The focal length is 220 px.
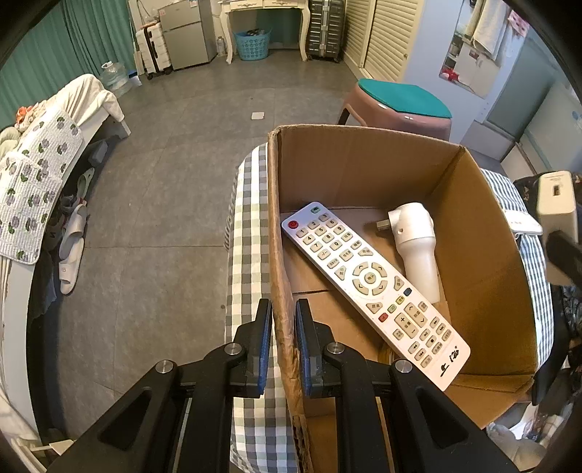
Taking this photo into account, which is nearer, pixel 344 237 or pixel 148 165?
pixel 344 237

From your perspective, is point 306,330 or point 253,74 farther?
point 253,74

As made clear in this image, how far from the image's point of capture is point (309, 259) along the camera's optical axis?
0.21m

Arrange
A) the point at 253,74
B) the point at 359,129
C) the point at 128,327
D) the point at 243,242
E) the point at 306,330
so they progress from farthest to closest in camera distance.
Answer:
the point at 253,74 → the point at 128,327 → the point at 243,242 → the point at 359,129 → the point at 306,330

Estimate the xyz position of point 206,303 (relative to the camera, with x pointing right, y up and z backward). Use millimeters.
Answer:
(-254, -183, -708)

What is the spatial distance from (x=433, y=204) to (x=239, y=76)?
73.06 inches

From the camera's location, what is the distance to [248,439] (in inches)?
5.91

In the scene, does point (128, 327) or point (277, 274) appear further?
point (128, 327)

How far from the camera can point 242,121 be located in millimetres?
1091

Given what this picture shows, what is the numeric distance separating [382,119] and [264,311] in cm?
56.4

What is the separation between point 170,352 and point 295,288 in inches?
26.28

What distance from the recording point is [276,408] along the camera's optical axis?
6.49 inches

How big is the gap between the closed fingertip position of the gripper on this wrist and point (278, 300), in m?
0.03

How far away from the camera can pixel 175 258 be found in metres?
0.77

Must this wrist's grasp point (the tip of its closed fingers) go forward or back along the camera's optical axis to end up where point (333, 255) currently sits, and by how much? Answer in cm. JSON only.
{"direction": "forward", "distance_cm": 5.5}

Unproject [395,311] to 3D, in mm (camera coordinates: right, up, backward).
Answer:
(87, -48, -151)

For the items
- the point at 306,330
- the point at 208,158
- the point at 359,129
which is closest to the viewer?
the point at 306,330

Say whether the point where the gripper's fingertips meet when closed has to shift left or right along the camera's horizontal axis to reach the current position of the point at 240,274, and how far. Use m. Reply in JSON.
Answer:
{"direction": "left", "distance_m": 0.042}

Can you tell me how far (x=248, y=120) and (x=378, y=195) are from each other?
3.768 ft

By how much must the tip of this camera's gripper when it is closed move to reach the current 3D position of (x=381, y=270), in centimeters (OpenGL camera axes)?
(7.9, 1.8, -3.6)

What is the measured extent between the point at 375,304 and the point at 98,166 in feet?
5.41

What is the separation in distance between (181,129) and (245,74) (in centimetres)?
84.8

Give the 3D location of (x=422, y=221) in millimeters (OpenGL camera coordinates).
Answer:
(129, 26, -176)

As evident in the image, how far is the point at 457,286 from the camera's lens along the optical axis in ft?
0.57

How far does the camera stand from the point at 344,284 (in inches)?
6.62

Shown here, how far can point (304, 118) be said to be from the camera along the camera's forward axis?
1.10m

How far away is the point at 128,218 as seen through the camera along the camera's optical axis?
0.84 meters
